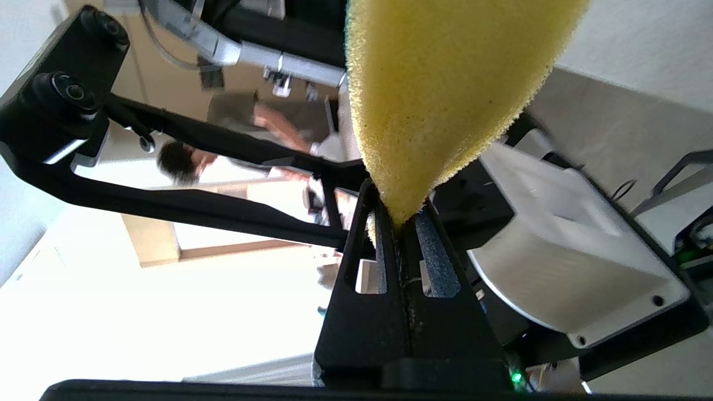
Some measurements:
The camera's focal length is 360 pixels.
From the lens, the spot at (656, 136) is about 123 cm away.
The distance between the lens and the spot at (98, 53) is 19 cm.
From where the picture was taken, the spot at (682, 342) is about 35 cm away.
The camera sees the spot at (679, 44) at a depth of 34 cm.
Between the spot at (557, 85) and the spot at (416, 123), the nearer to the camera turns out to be the spot at (416, 123).
